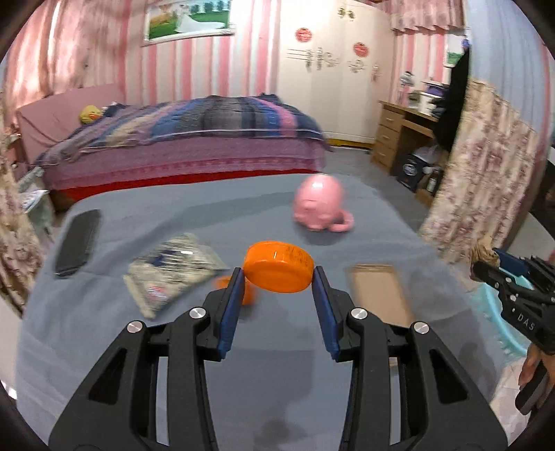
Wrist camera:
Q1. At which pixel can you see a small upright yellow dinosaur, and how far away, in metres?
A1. not found

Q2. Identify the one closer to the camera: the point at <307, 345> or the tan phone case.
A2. the point at <307, 345>

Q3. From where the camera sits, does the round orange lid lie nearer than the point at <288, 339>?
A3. yes

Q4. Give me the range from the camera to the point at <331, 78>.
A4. 2.119 meters

